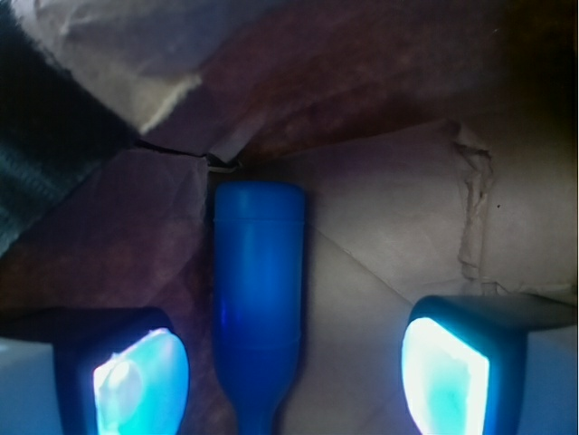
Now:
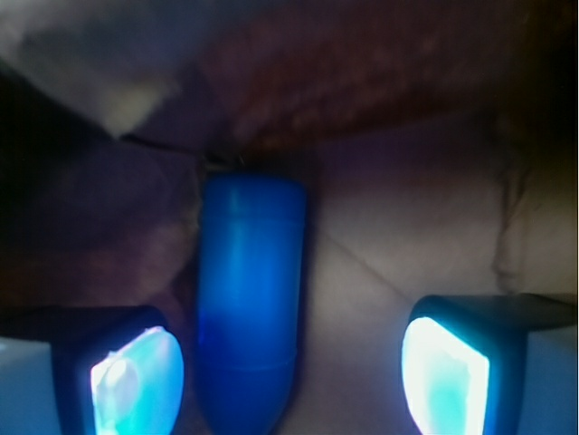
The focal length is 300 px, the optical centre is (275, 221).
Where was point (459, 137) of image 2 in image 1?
[430, 146]
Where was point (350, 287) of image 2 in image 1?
[339, 276]
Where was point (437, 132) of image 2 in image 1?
[412, 142]
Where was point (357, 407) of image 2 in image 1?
[346, 378]
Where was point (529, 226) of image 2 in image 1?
[490, 222]
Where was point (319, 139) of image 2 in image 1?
[311, 147]
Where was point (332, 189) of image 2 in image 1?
[323, 192]
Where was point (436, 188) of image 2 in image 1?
[411, 191]
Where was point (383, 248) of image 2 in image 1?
[366, 242]
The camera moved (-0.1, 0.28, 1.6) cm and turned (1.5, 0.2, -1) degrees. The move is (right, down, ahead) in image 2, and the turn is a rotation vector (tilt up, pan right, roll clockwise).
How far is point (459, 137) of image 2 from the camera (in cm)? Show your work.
Same point in image 1: (430, 146)
Lens distortion: too large to triangulate
Depth ≈ 8.6 cm
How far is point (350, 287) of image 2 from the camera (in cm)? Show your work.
Same point in image 1: (339, 276)
Lens distortion: small
Corrected for the turn = (339, 276) rotated by (-1.5, -0.2, 1) degrees = (337, 285)
Shift in x = 337 − 350 = -13 px
Pixels from centre = 337 − 275 = 62 px
Depth = (focal length × move right − pixels from centre × move ahead) / shift = (300 × (-0.1) − 62 × 1.6) / (-13) = (-30 − 99.2) / (-13) = -129.2 / (-13) = 9.9 cm
